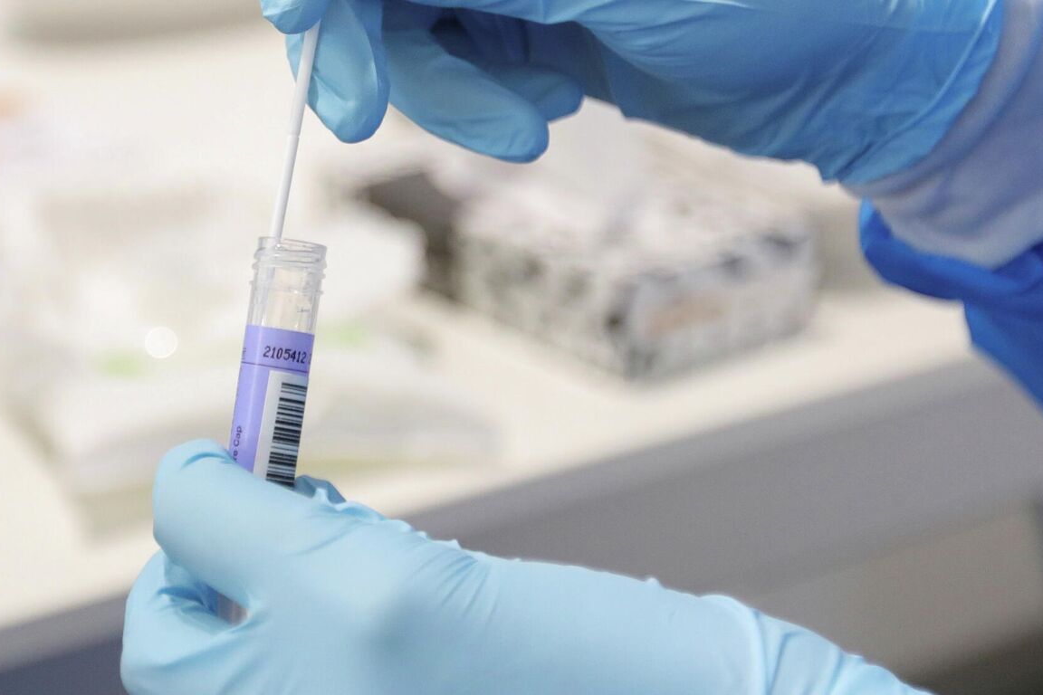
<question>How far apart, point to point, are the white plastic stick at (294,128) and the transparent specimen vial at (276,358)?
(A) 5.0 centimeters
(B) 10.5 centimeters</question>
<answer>(A)</answer>
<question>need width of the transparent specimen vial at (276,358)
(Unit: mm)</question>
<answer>14 millimeters</answer>
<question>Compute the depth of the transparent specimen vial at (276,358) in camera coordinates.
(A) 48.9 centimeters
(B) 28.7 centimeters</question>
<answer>(A)</answer>
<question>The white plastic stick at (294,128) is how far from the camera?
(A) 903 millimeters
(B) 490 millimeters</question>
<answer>(B)</answer>
